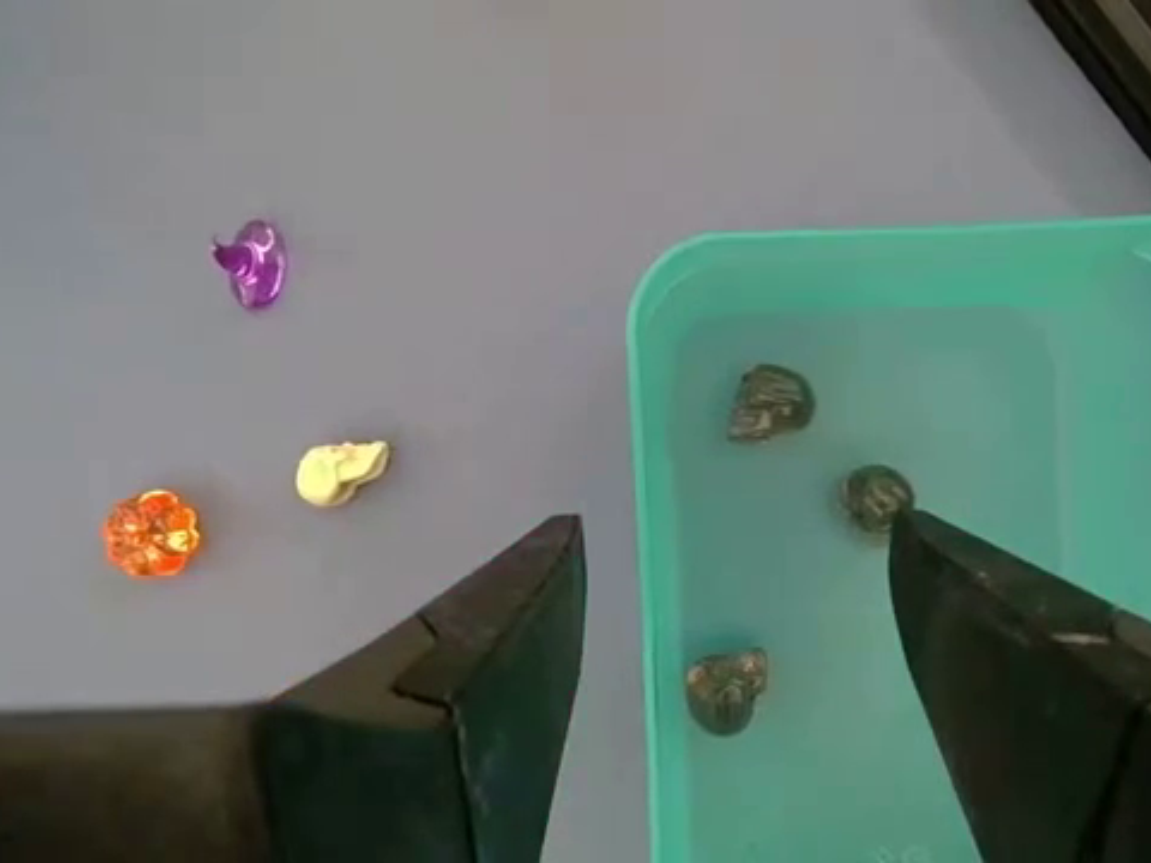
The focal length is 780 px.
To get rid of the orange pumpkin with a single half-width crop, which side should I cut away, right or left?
Left
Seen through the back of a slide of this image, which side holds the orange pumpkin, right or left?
Right
